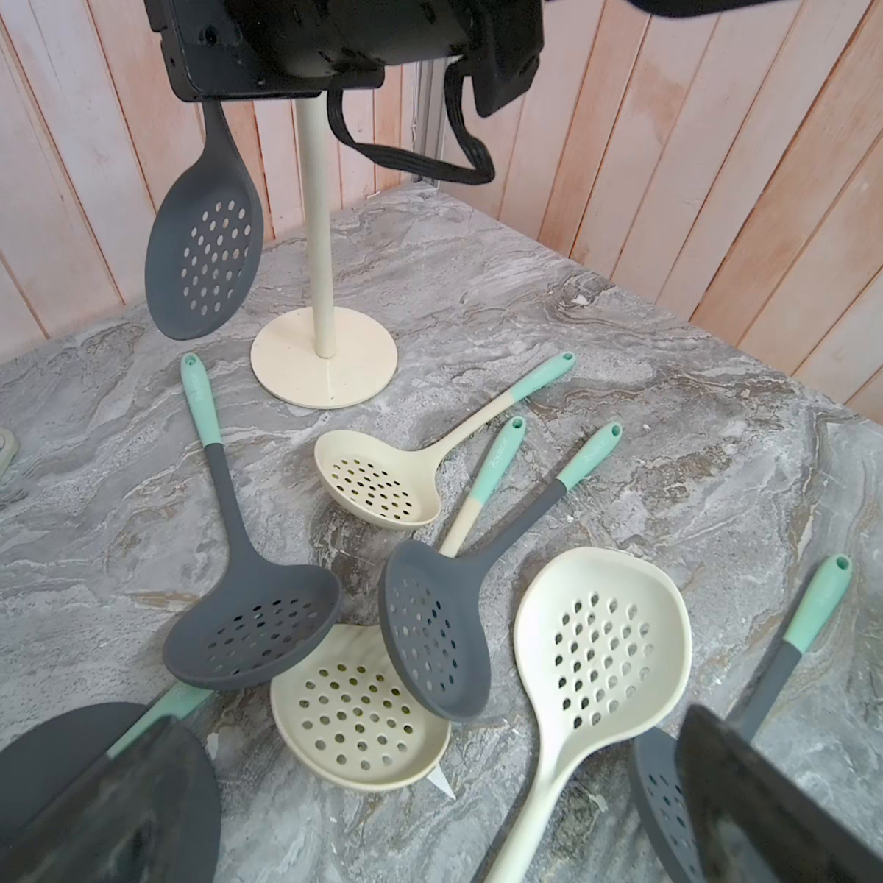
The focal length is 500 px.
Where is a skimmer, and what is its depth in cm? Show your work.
Location: (206, 253)
Endpoints: (172, 338), (239, 154)
Size in pixels = √((239 − 172)² + (338 − 154)²) = 196 px
Real size ≈ 10.5 cm
Distance from the camera = focal length × real size / size in pixels = 500 × 10.5 / 196 = 26.8 cm
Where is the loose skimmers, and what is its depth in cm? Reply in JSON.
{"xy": [600, 581], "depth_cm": 32.8}
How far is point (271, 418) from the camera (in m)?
0.43
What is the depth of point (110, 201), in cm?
46.6
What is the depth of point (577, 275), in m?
0.62
